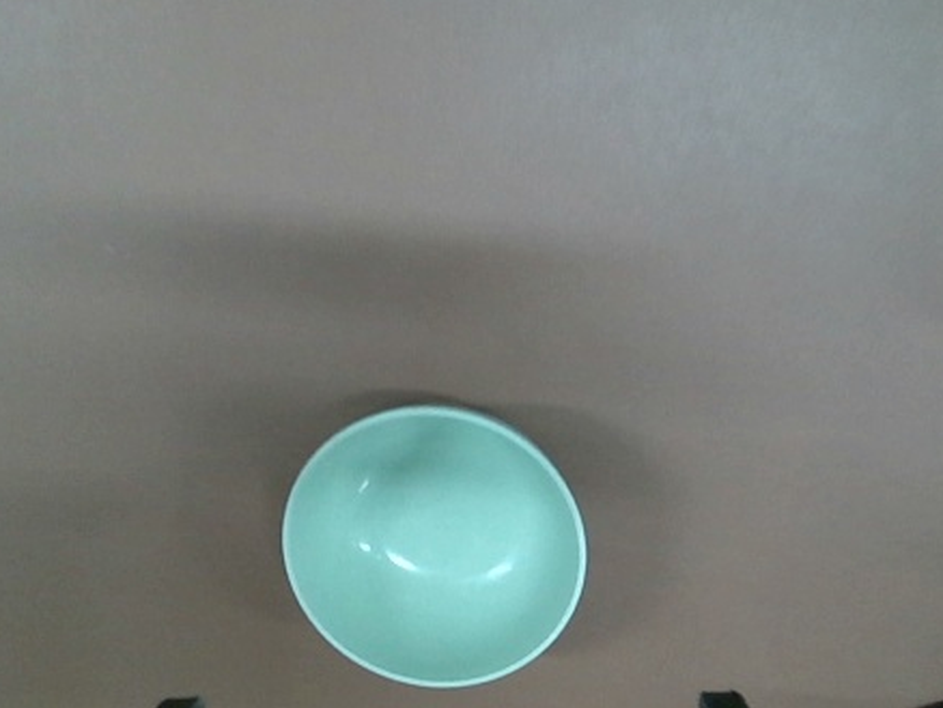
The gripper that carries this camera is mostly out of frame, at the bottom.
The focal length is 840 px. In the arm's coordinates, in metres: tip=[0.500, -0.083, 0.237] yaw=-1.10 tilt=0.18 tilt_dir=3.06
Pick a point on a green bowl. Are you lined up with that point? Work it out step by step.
Green bowl: pixel (431, 536)
Spot straight below the gripper: (530, 394)
Error right in the picture ~ -0.050 m
Error up in the picture ~ -0.073 m
Picture right, in the arm's axes = (cos(yaw), sin(yaw)) = (cos(-1.10), sin(-1.10)) = (0.454, -0.891)
Picture up, in the arm's axes = (-sin(yaw), cos(yaw)) = (0.891, 0.454)
Move = error right * picture right + error up * picture up = -0.050 * (0.454, -0.891) + (-0.073) * (0.891, 0.454) = (-0.088, 0.011) m
Target = tip + move = (0.500, -0.083) + (-0.088, 0.011) = (0.412, -0.072) m
Distance to move = sqrt((-0.088)**2 + 0.011**2) = 0.089 m
Lined up (within 0.02 m)? 0.089 >= 0.02, so no
